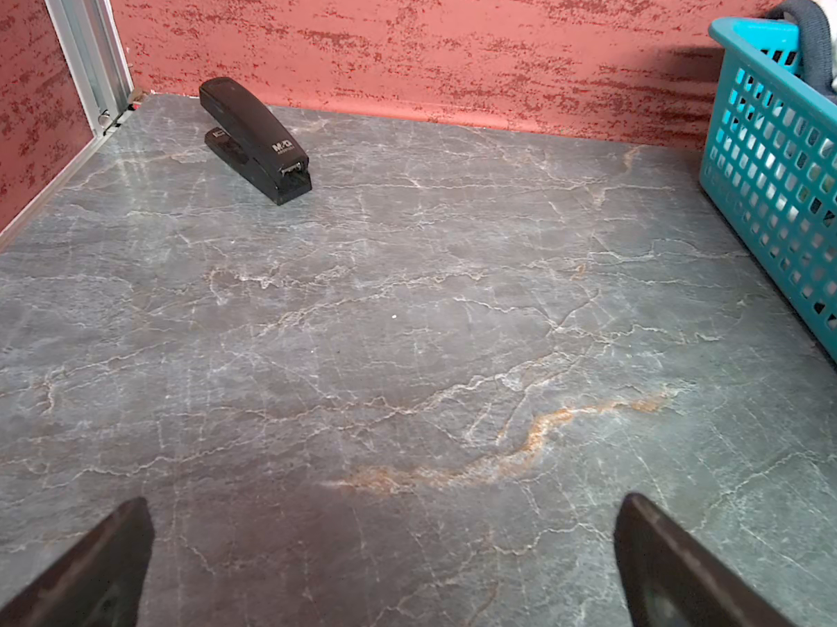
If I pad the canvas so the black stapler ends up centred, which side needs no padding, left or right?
Right.
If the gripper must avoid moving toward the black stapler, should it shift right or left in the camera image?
Right.
